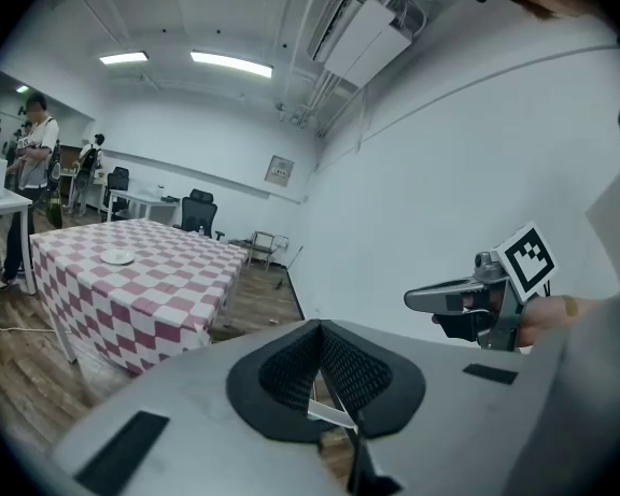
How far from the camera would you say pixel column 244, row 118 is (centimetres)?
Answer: 255.4
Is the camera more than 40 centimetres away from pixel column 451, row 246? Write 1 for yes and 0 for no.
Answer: 1
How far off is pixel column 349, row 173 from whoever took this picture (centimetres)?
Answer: 165.0
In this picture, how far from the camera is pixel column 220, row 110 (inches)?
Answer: 92.8
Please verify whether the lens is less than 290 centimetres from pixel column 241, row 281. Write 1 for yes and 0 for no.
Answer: 1
